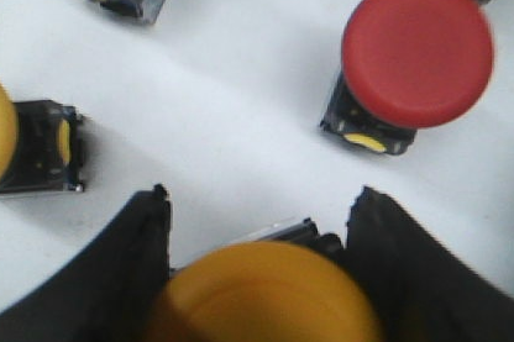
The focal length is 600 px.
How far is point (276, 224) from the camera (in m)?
0.218
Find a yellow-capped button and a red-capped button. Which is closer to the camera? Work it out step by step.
Yellow-capped button: at (262, 331), depth ≈ 9.6 cm
Red-capped button: at (418, 48), depth ≈ 15.2 cm
Depths: 9.6 < 15.2
Closer to the camera: yellow-capped button
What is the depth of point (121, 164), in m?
0.222
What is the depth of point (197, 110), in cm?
22.5
